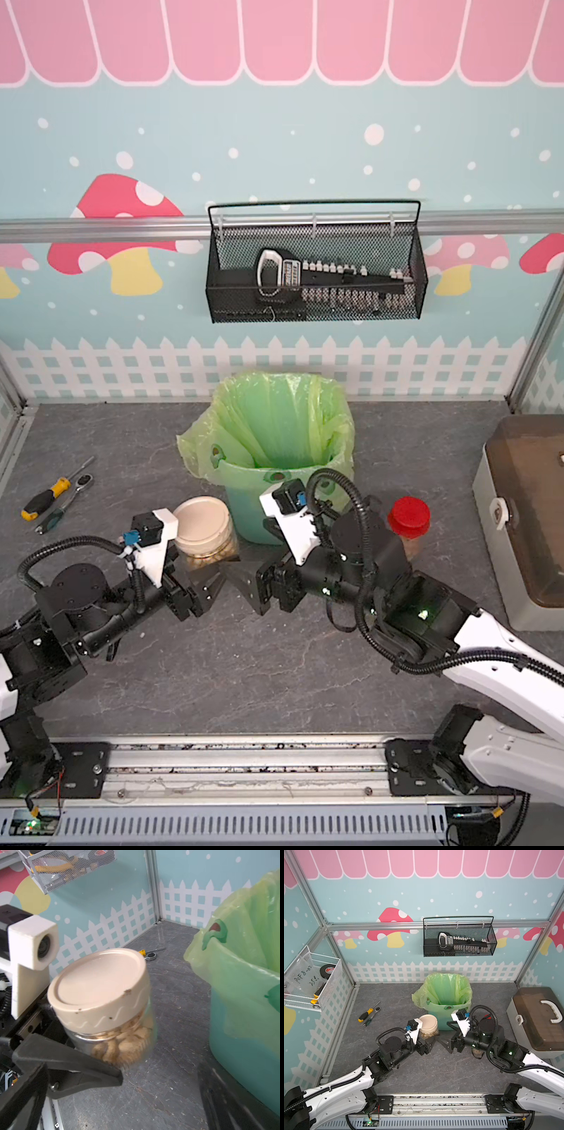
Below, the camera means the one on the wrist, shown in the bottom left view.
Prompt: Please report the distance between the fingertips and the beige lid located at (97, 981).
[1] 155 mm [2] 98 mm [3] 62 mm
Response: [3] 62 mm

